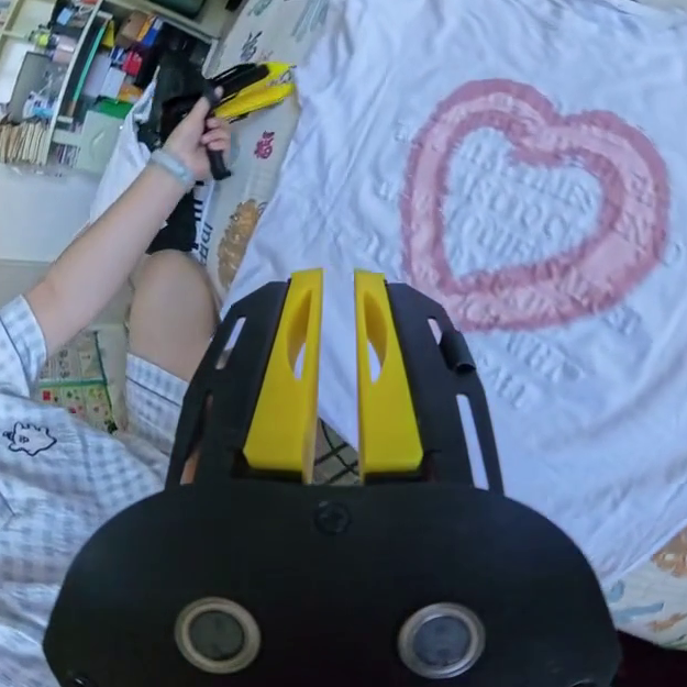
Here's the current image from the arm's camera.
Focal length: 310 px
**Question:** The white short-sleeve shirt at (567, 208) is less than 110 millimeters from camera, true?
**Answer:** No.

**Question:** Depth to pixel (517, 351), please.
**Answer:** Maybe 226 millimeters.

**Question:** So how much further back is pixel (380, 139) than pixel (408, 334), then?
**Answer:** My estimate is 175 millimeters.

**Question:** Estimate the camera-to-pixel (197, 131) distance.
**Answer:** 304 millimeters, roughly.

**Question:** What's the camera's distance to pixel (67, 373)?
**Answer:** 1388 millimeters from the camera.

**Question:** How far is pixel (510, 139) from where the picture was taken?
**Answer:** Roughly 196 millimeters from the viewpoint.

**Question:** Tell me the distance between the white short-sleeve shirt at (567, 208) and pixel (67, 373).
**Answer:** 2169 millimeters or so.

